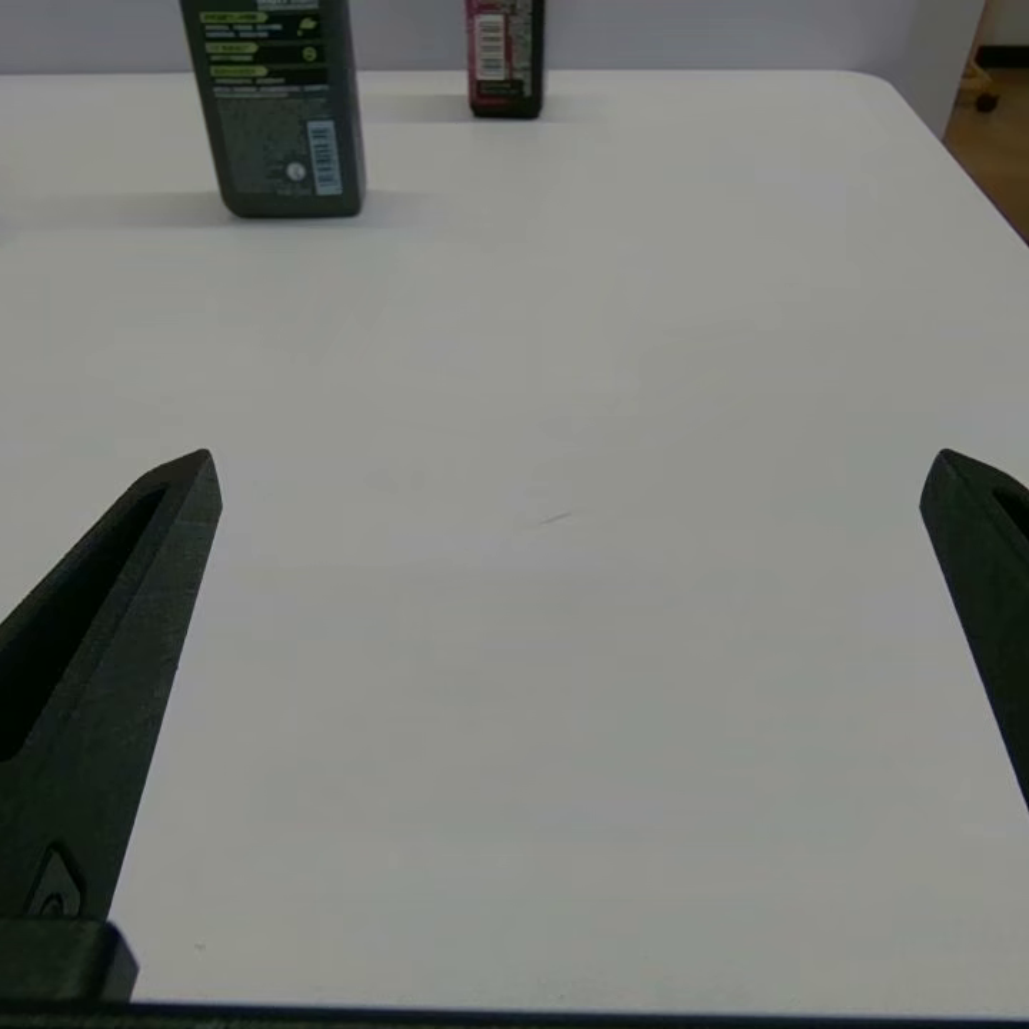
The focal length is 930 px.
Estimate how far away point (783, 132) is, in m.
0.528
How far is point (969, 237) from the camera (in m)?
0.447
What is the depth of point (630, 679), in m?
0.282
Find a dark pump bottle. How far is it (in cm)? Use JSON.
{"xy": [267, 45], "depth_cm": 39.4}
